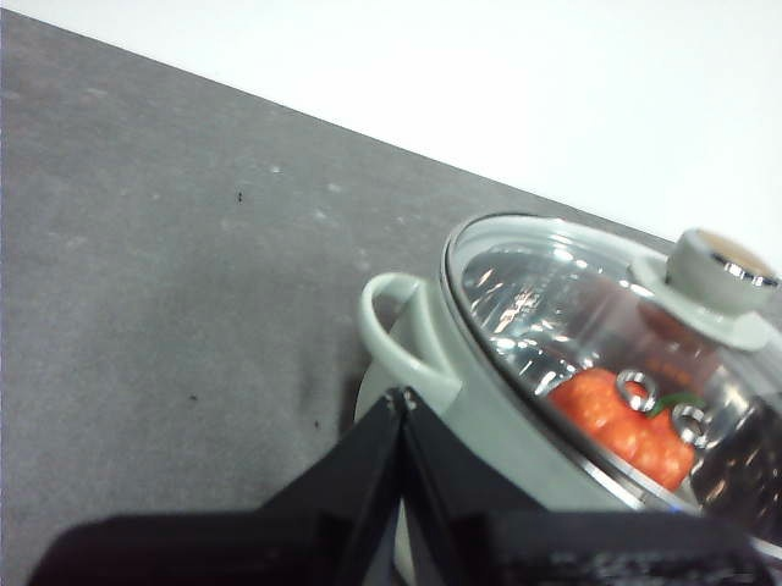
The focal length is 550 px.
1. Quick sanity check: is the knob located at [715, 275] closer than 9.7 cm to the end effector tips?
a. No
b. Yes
a.
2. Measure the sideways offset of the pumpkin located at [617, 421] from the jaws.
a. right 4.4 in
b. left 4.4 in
a.
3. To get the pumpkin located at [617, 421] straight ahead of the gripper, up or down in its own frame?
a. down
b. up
a.
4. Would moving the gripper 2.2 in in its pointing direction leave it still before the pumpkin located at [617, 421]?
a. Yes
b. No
a.
